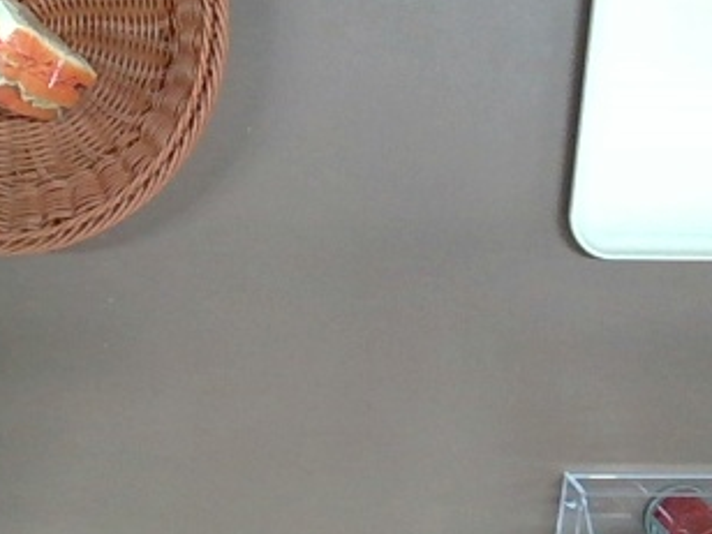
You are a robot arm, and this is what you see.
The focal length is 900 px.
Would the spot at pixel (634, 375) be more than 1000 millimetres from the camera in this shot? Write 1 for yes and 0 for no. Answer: 0
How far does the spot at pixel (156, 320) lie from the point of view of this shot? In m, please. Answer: 0.640 metres
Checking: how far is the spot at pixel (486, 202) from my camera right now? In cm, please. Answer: 66.2 centimetres
